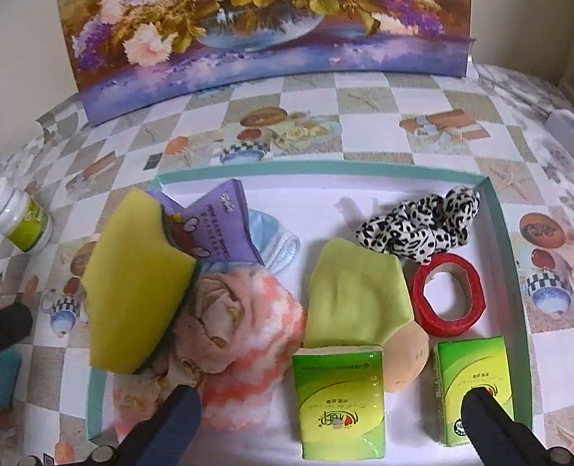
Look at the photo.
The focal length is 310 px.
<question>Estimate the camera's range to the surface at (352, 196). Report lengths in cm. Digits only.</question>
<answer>25.5</answer>
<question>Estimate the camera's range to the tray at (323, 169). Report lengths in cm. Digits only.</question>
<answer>25.1</answer>
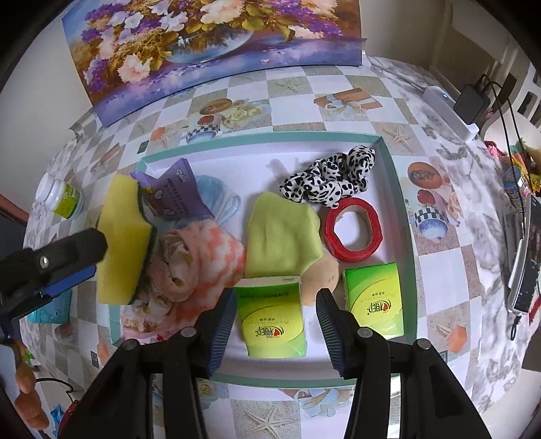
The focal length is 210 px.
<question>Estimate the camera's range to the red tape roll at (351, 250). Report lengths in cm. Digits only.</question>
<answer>17.9</answer>
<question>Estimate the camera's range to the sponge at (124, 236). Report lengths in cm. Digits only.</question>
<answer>10.2</answer>
